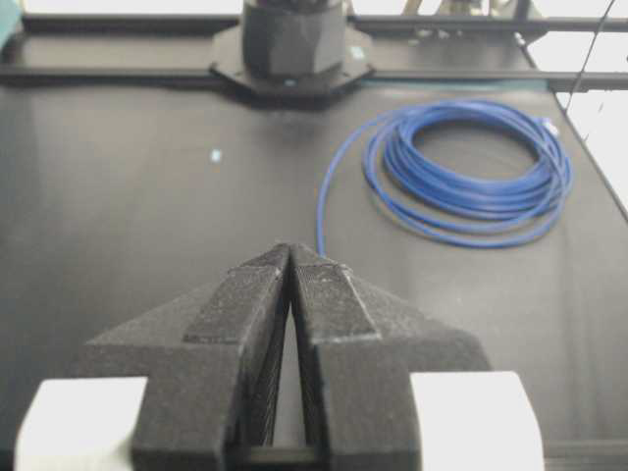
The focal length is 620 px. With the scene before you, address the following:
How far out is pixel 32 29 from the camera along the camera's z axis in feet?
2.48

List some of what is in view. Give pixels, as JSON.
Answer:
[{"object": "coil", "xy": [461, 172]}]

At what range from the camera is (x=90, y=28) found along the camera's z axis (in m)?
0.76

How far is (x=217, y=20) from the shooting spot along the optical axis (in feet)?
2.47

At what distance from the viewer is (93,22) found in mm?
755
